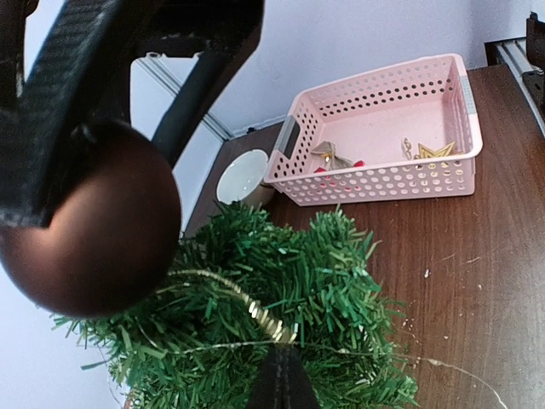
The z-distance from the camera to the spot at column 140, row 77 is 24.0 inches.
Looking through the camera, the spot at column 329, row 100 is about 19.1 inches away.
The spot at column 267, row 40 is farther from the camera than the spot at column 273, row 303 by 15.1 inches.
